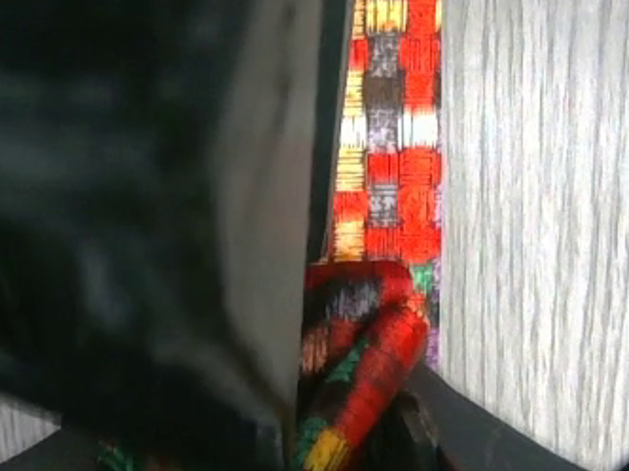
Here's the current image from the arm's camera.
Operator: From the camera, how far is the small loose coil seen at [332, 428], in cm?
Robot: About 10.5 cm from the camera.
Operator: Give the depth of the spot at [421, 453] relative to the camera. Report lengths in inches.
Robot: Close to 3.4 in.
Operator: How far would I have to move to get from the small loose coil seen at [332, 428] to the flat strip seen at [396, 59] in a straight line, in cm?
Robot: ~6.2 cm
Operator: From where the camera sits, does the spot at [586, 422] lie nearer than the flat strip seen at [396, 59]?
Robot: no
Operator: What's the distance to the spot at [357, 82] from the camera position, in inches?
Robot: The camera is 5.0 in from the spot at [357, 82].
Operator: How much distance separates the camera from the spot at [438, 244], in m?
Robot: It's about 0.135 m away.
